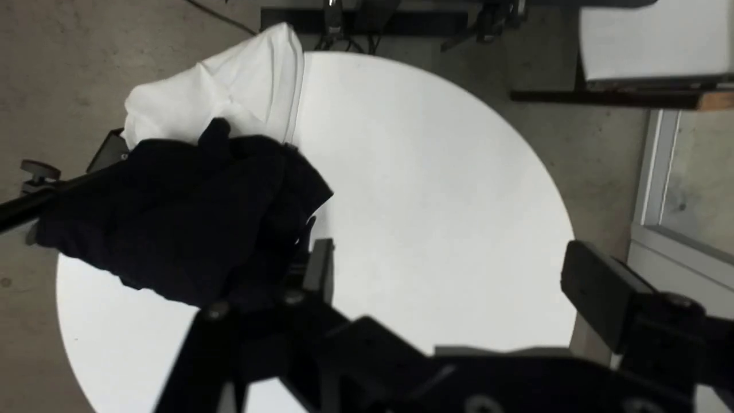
What's the range from the camera to pixel <187, 147>?
Maybe 22.0 inches.
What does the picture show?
An overhead view past a dark gripper shows a round white table with a black cloth and a white cloth on its left side, above a greyish-brown floor.
Is the distance from the camera to pixel <31, 72> greater than the distance to pixel <682, 82>?
Yes.
In terms of depth, which comes first from the camera: the white cloth seen at <207, 97> or the black t-shirt seen at <189, 211>?
Should be the black t-shirt.
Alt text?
Black and white cloths lie at the edge of a round white table, seen from above.
Let me check the distance from pixel <682, 82> to the white cloth seen at <207, 97>.
They're about 41.2 inches apart.
